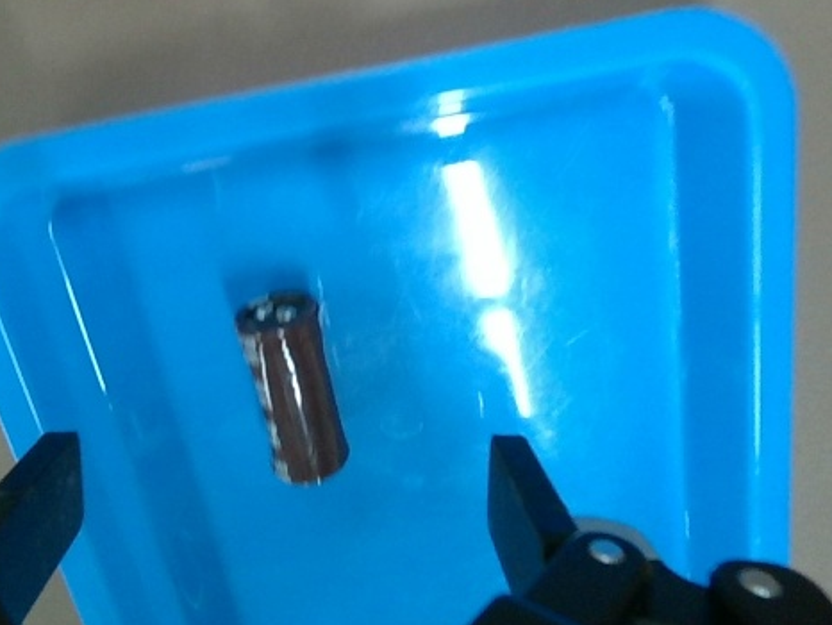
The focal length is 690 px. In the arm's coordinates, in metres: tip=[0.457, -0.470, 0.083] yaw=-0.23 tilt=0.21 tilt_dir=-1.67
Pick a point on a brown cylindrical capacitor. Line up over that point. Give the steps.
Brown cylindrical capacitor: at (277, 327)
Spot straight below the gripper: (290, 347)
Gap right in the picture: about -0.004 m
Gap up in the picture: about 0.006 m
Picture right, in the arm's axes = (cos(yaw), sin(yaw)) = (cos(-0.23), sin(-0.23)) = (0.974, -0.228)
Picture up, in the arm's axes = (-sin(yaw), cos(yaw)) = (0.228, 0.974)
Move = gap right * picture right + gap up * picture up = -0.004 * (0.974, -0.228) + 0.006 * (0.228, 0.974) = (-0.003, 0.007) m
Goal = tip + move = (0.457, -0.470) + (-0.003, 0.007) = (0.454, -0.463) m
Distance to move = sqrt((-0.003)^2 + 0.007^2) = 0.008 m
Lined up before moving (within 0.02 m)? 0.008 < 0.02, so yes
